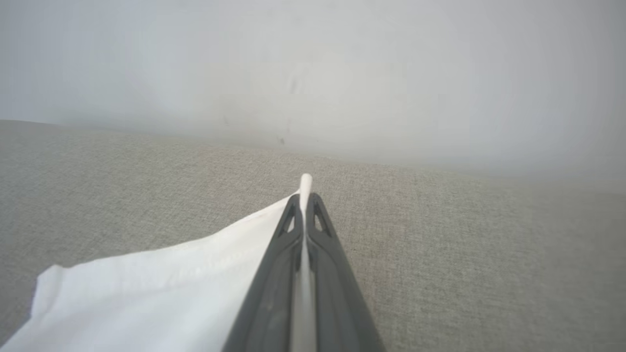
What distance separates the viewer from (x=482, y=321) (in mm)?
100

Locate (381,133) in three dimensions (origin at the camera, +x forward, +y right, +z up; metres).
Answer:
(0.335, 0.093, 0.086)

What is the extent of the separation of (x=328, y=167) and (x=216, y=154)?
98mm

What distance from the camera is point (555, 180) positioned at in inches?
12.07

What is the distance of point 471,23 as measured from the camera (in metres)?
0.23

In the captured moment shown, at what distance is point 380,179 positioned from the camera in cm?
17.0

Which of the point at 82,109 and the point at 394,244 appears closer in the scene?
the point at 394,244

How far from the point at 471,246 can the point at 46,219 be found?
0.872 feet

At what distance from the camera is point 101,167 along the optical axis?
19.5 centimetres

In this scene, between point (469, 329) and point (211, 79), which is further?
point (211, 79)

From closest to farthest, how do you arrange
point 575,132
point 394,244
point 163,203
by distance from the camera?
point 394,244
point 163,203
point 575,132

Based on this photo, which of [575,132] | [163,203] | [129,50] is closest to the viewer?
[163,203]

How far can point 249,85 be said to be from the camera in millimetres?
339

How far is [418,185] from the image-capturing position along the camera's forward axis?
6.43 inches

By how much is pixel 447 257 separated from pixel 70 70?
2.024ft

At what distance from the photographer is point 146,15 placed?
0.30 metres

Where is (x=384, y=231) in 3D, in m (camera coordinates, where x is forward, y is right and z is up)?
(0.135, 0.039, -0.021)

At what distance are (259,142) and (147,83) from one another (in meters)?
0.20

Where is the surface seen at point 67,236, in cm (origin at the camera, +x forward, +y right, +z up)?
(14.2, -15.3, -2.6)

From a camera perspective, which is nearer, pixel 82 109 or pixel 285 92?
pixel 285 92

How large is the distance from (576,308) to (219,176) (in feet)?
0.70

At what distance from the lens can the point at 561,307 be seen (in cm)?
9.9

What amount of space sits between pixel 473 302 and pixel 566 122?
0.29m
